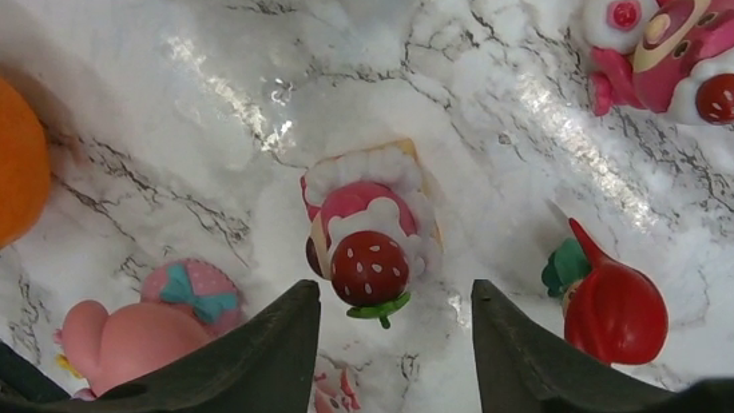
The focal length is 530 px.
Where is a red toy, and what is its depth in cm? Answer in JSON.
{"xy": [615, 313], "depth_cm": 16.4}
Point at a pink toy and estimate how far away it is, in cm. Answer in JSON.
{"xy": [683, 52], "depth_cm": 13.6}
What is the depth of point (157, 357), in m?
0.168
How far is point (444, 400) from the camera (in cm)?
22.7
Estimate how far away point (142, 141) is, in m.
0.197
